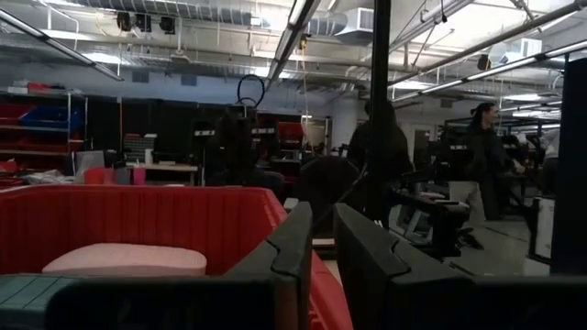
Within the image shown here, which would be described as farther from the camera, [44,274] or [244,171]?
[244,171]

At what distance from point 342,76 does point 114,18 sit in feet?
11.967

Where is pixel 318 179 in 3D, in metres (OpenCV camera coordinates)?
(0.186, 0.093, 2.385)

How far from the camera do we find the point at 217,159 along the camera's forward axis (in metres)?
0.660

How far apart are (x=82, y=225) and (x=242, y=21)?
13.075 feet

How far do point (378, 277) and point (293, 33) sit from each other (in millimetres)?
3463

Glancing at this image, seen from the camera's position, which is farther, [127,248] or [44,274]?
[127,248]

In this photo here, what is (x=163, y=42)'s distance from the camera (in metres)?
4.447

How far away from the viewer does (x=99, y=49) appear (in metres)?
4.611

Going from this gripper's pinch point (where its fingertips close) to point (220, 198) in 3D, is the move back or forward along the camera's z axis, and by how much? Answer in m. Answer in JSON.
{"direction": "forward", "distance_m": 0.498}

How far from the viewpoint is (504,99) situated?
5301 mm

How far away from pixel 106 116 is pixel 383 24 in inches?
194.54

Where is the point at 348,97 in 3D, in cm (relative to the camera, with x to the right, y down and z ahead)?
(100.3, -131.3, 557.0)

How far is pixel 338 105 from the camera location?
555.3 centimetres

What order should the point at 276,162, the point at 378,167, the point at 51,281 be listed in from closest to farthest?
the point at 51,281 → the point at 378,167 → the point at 276,162

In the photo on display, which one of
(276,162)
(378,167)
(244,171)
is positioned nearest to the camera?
(244,171)

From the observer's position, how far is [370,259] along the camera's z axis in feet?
0.220

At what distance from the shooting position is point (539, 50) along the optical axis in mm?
4065

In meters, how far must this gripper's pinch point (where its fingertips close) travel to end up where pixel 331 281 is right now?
0.110

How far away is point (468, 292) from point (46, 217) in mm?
692

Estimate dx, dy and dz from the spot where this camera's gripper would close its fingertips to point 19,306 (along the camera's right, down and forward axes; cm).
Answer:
(-33.4, 14.4, 23.7)

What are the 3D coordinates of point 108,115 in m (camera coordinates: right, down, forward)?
(-2.905, -0.818, 4.580)

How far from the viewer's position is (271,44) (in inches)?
187.78

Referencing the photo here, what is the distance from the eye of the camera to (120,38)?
14.424ft

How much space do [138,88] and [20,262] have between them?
5.290 metres

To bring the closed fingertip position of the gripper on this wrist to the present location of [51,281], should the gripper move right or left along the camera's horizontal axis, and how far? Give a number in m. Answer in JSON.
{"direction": "left", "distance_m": 0.342}

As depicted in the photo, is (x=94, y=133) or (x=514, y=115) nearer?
(x=94, y=133)
